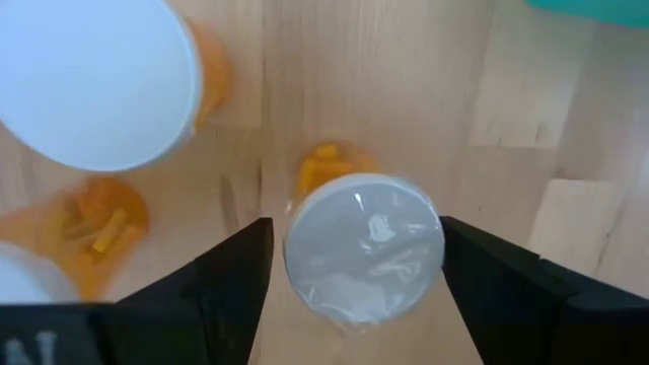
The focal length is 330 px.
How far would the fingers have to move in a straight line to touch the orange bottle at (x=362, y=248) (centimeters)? 1.8
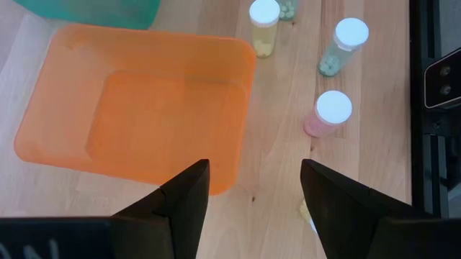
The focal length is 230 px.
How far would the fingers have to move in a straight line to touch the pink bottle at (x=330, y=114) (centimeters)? 9.9
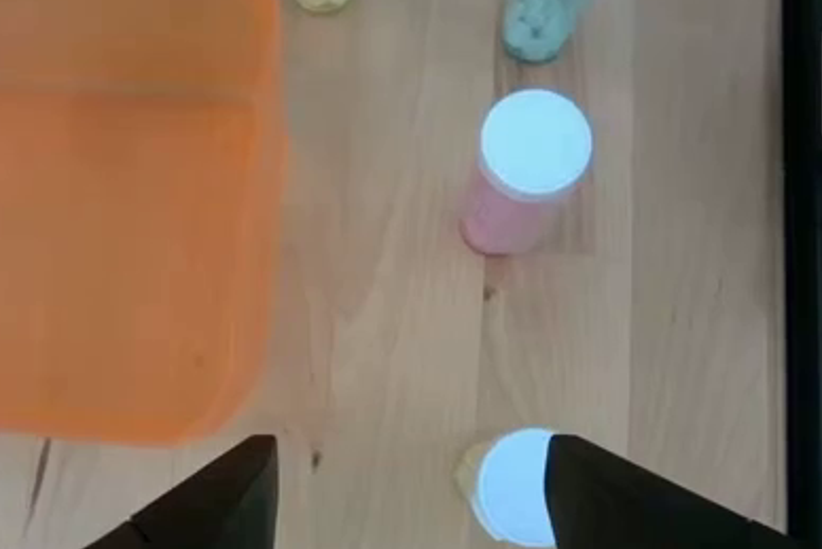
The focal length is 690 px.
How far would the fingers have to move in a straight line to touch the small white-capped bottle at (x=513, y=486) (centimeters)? 5.2
